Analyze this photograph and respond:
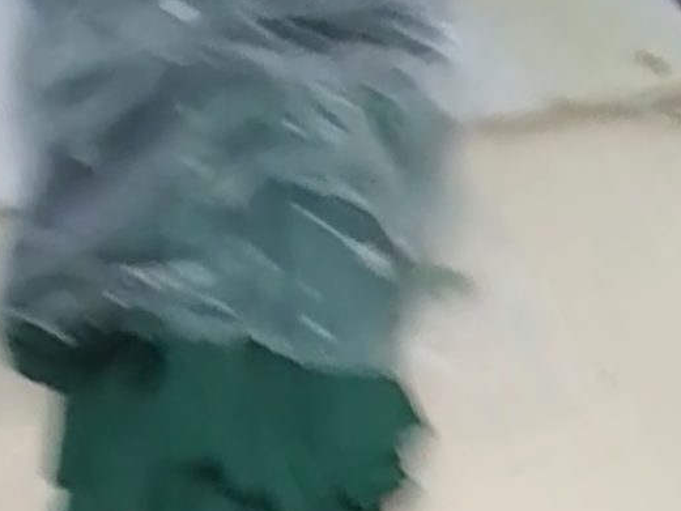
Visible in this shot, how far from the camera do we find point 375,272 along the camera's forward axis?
45.1 centimetres

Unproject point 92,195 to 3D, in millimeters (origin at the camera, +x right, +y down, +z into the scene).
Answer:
(-113, -28, 449)

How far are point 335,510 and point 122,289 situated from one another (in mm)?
129

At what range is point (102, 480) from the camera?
0.397 m

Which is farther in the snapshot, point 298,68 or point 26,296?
point 298,68

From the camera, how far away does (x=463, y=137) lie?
1.809 ft

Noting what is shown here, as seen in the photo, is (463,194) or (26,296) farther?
(463,194)

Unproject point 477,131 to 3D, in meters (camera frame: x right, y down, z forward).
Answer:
(0.074, -0.067, 0.565)

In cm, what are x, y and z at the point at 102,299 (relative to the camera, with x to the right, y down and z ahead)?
(-10.1, 1.9, 41.9)

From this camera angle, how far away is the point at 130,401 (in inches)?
16.38

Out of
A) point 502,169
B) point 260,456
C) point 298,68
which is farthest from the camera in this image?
point 502,169

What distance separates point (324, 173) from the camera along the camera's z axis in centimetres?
46.2

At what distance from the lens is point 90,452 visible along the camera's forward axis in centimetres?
40.5

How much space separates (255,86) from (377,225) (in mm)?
86

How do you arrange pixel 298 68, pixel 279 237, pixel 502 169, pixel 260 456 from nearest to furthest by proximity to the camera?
pixel 260 456 < pixel 279 237 < pixel 298 68 < pixel 502 169

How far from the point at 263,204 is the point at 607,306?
0.600 ft

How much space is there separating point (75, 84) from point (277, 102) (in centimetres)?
10.4

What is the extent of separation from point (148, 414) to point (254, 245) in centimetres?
8.6

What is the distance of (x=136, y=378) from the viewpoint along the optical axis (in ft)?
1.396

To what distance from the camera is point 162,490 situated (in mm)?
388

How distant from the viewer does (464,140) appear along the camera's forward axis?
0.548 m

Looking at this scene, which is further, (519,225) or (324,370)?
(519,225)

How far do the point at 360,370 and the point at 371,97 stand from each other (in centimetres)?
15.7
